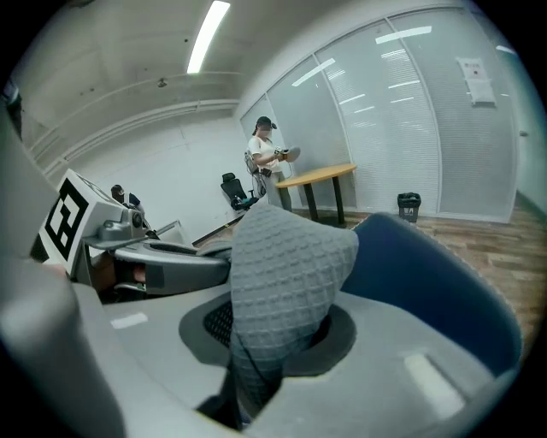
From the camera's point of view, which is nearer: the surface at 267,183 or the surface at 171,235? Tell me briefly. The surface at 267,183 is in front.
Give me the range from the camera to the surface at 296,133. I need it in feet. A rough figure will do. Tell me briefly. Maybe 6 feet.
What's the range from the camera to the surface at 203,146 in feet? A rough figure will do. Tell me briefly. It's roughly 8 feet from the lens.
